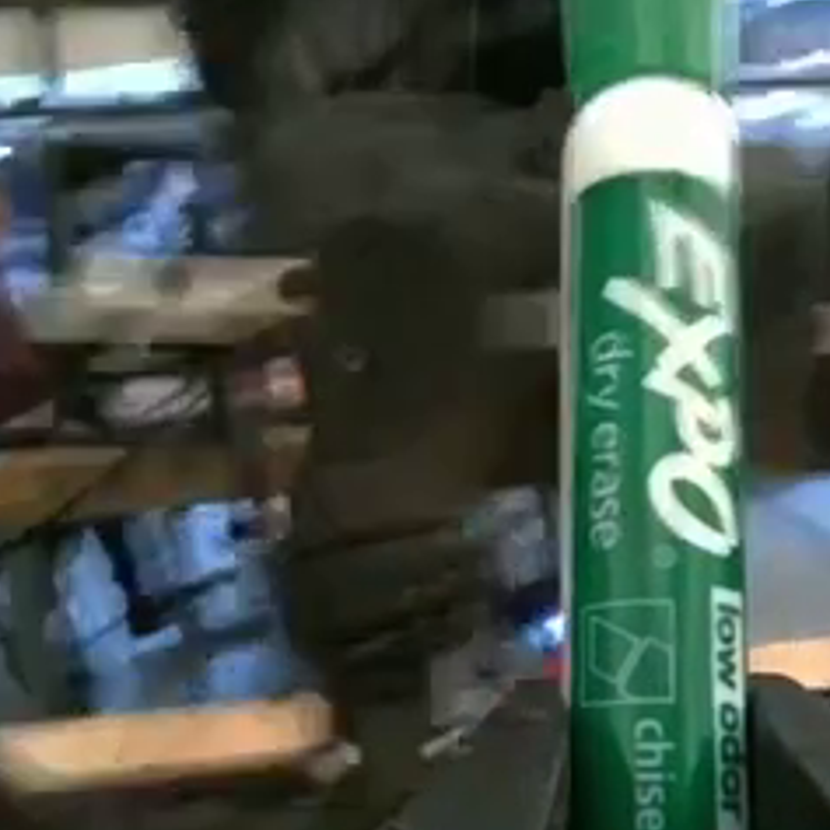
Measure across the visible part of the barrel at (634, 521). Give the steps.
True size: about 1.5 cm
Opposite edges: (567, 522), (738, 521)
Size in the image = sqrt((738 - 567)^2 + (522 - 521)^2) = 171 px
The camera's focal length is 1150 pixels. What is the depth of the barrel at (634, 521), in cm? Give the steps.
Depth = focal length * true size / size in the image = 1150 * 1.5 / 171 = 10.1 cm
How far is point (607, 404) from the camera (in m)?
0.10
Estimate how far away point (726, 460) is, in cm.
10.4
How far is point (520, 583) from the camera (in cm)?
45.9
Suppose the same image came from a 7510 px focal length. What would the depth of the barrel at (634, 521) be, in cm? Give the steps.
Depth = focal length * true size / size in the image = 7510 * 1.5 / 171 = 65.9 cm
